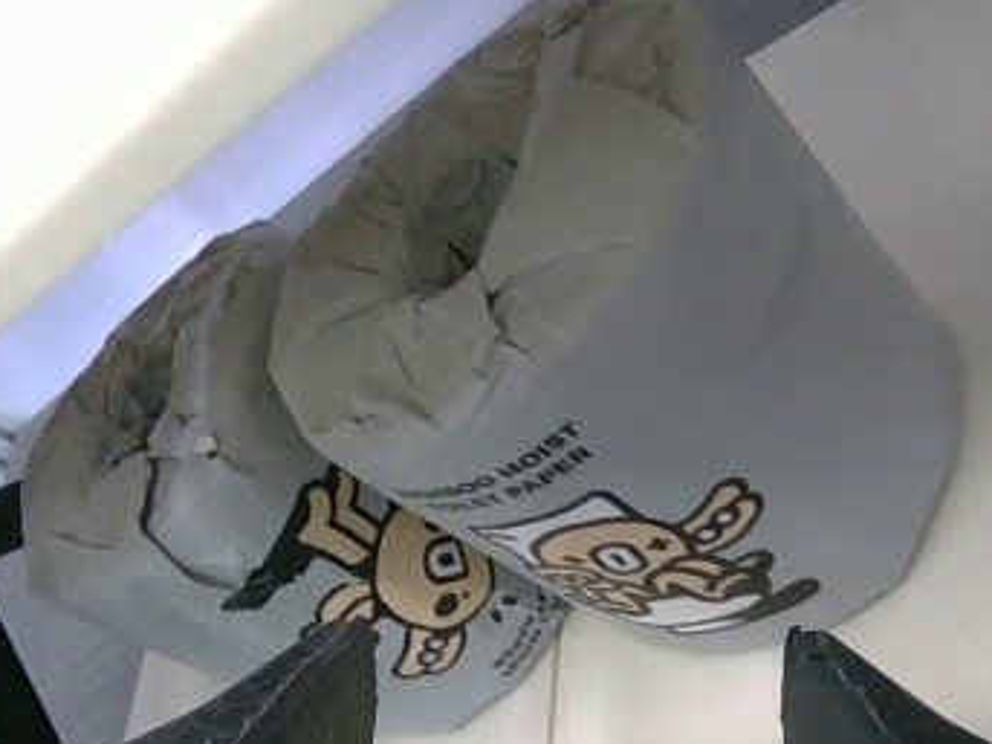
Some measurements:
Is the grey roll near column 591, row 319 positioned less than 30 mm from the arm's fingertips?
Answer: No.
